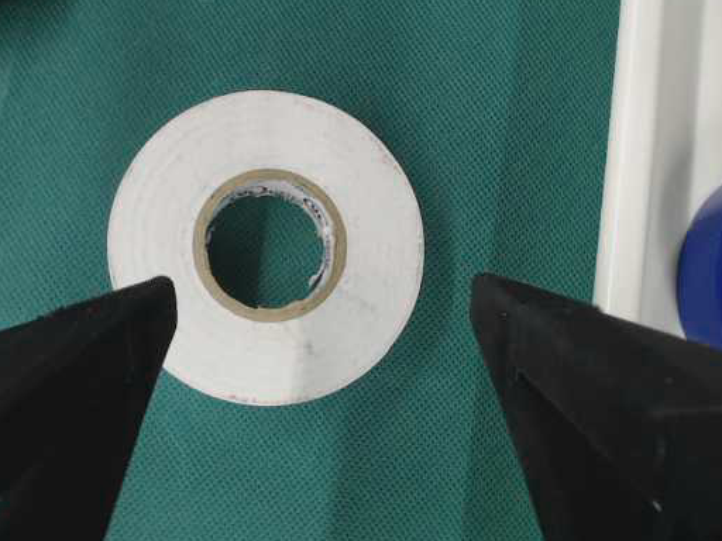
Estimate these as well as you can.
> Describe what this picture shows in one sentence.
Two dark gripper fingers are positioned on either side of a roll of white tape lying on a green textured surface, with part of a white object and something blue at the right edge.
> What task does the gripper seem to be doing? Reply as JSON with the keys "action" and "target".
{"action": "reaching to grasp", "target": "white tape roll"}
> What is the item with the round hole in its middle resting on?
A green textured surface
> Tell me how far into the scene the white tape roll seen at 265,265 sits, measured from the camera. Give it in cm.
23.4 cm
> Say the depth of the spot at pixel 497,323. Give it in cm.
14.1 cm
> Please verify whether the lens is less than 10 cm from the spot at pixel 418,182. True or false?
false
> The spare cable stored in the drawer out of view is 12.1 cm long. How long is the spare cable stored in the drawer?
12.1 cm
